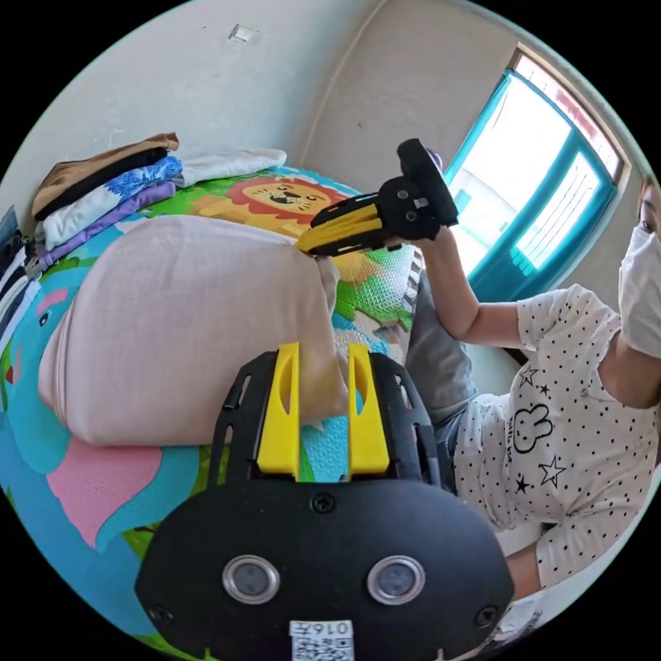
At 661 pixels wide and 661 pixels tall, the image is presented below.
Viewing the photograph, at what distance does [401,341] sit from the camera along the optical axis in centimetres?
28.7

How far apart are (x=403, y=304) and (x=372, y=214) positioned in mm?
188

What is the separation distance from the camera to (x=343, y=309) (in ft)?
0.89

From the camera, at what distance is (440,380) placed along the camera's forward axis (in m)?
0.43

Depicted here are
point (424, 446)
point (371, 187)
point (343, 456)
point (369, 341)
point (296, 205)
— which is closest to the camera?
point (424, 446)

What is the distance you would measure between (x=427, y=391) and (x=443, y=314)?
18.3 cm

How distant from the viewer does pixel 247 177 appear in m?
0.52

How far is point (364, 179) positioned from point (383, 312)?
1.67 metres

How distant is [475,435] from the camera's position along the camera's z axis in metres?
0.32

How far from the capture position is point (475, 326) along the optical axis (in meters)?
0.39

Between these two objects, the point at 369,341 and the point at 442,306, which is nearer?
the point at 369,341

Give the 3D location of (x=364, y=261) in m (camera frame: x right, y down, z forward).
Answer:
(0.064, -0.131, 0.371)

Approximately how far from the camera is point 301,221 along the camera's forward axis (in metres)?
0.40

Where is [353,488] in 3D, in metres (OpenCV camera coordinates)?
(0.007, 0.044, 0.046)

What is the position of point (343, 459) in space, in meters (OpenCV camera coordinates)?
(0.013, 0.119, 0.165)

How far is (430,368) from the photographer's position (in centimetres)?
43.6

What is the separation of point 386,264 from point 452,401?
0.36 meters

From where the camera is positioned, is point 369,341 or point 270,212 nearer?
point 369,341

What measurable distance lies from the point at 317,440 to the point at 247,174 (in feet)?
2.56

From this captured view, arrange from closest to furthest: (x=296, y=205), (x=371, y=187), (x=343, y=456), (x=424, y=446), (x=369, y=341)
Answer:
1. (x=424, y=446)
2. (x=343, y=456)
3. (x=369, y=341)
4. (x=296, y=205)
5. (x=371, y=187)

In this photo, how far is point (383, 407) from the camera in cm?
7.8

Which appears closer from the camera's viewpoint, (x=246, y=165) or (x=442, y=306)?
(x=442, y=306)
